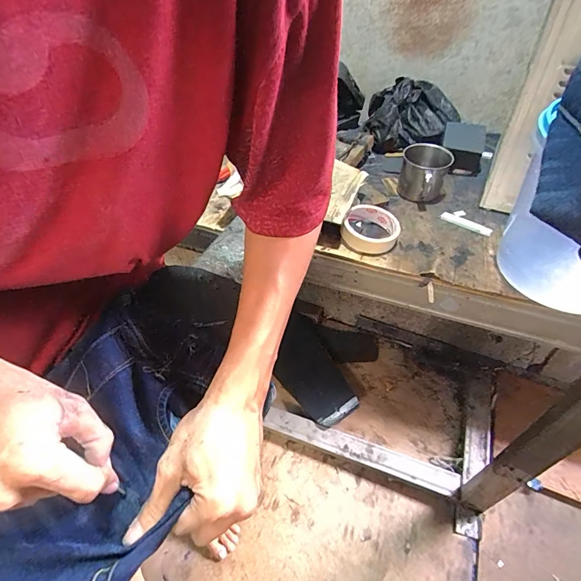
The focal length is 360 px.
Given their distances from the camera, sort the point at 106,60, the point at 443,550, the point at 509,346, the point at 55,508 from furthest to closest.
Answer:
the point at 509,346 > the point at 443,550 > the point at 55,508 > the point at 106,60

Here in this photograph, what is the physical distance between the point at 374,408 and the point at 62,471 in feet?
3.699

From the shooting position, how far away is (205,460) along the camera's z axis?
28.4 centimetres

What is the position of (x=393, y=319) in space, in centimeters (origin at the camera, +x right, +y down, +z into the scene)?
(37.7, 10.7, 131.4)

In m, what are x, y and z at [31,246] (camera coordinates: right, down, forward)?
(-0.185, -0.031, 0.257)

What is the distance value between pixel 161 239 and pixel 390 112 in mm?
595

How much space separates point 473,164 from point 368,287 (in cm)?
32.1

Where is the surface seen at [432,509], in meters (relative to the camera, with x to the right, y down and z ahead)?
(0.404, 0.626, 1.027)

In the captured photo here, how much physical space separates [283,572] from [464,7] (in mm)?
1407

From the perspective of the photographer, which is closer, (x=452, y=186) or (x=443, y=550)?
(x=452, y=186)

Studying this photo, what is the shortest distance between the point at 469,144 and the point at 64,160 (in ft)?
2.261

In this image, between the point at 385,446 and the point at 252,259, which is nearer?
the point at 252,259

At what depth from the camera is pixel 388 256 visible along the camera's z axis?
0.542m

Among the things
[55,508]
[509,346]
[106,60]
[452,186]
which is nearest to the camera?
[106,60]

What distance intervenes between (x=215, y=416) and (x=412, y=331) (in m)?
1.135

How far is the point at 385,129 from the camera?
73.4 centimetres

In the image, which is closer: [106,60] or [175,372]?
[106,60]

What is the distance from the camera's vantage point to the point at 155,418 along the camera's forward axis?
329mm

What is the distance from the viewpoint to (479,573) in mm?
931

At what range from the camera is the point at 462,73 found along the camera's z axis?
80.0 cm

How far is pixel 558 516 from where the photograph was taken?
1.011m

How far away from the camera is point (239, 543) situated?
1004 mm

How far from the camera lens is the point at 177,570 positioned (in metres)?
0.974
